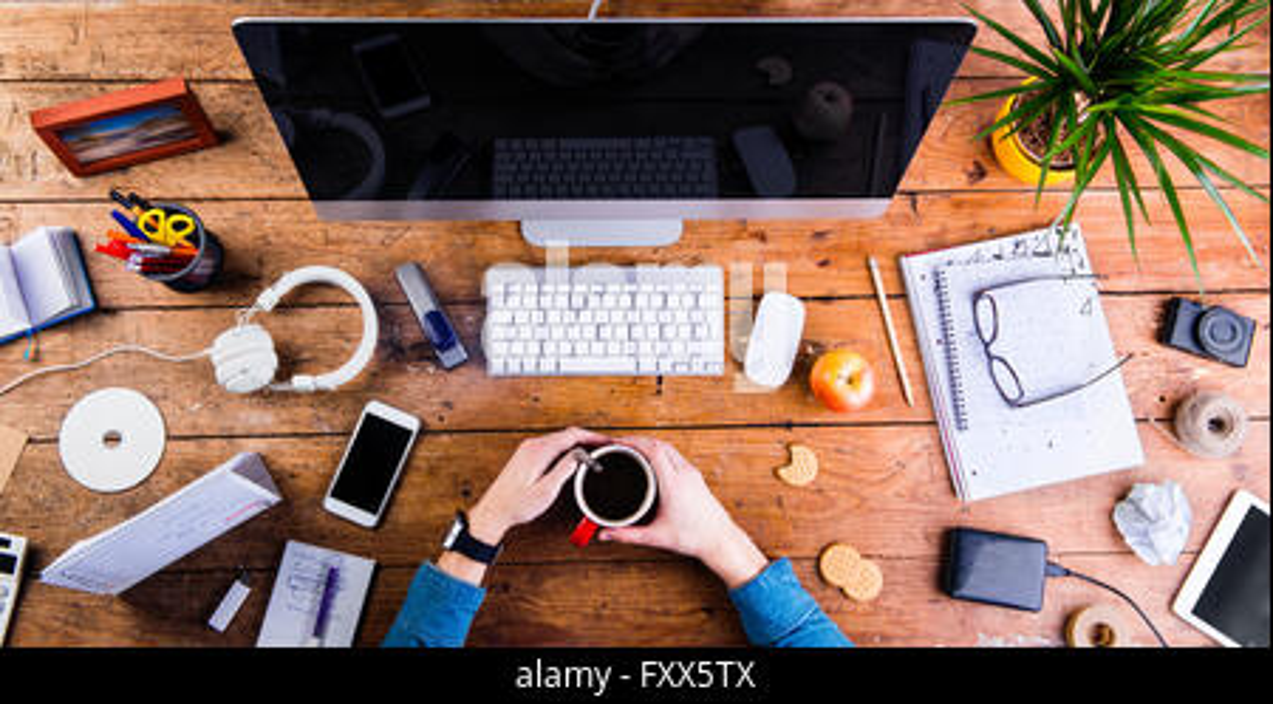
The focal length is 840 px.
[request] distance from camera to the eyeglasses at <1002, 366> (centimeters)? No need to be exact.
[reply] 99cm
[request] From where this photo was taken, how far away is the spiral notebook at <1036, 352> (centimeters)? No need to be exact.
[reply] 99cm
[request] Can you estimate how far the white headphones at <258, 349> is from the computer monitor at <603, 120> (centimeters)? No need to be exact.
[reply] 46cm
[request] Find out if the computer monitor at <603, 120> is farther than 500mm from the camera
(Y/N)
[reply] Y
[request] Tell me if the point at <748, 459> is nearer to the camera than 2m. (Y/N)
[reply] Y
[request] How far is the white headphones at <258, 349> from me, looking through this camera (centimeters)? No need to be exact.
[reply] 93cm
